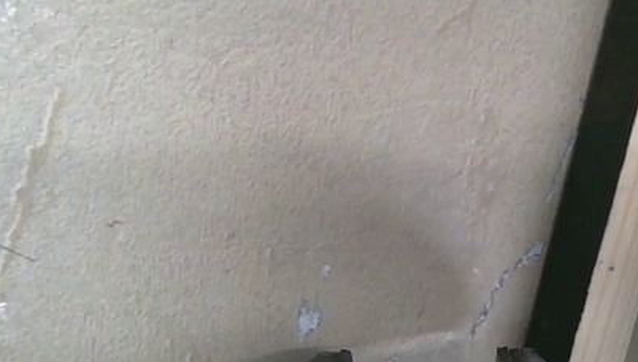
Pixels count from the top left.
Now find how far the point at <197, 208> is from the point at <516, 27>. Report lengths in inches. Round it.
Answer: 3 in
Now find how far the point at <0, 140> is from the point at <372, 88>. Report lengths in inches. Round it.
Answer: 3 in
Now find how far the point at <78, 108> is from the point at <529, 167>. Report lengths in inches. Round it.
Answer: 4 in
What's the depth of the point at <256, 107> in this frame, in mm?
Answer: 139 mm
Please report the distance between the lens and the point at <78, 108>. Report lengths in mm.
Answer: 135 mm
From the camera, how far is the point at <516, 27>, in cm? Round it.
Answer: 14 cm
